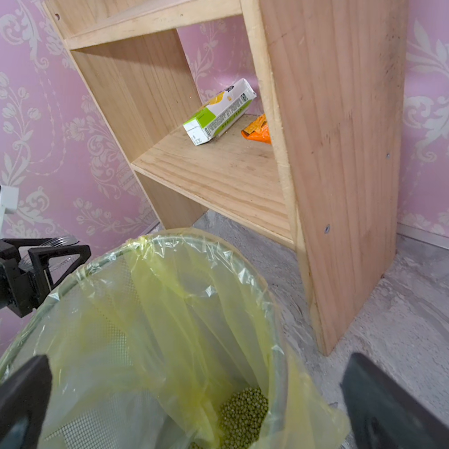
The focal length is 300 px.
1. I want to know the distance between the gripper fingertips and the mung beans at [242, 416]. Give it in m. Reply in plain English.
roughly 0.353 metres
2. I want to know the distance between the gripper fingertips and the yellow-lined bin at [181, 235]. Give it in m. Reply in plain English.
roughly 0.187 metres
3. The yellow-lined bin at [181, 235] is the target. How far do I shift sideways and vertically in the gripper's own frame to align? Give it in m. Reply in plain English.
Move the gripper 0.012 metres to the left and 0.064 metres down.
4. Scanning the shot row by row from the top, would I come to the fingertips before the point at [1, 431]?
Yes.
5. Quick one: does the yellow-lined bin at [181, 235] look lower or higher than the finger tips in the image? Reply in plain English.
In the image, the yellow-lined bin at [181, 235] appears higher than the finger tips.
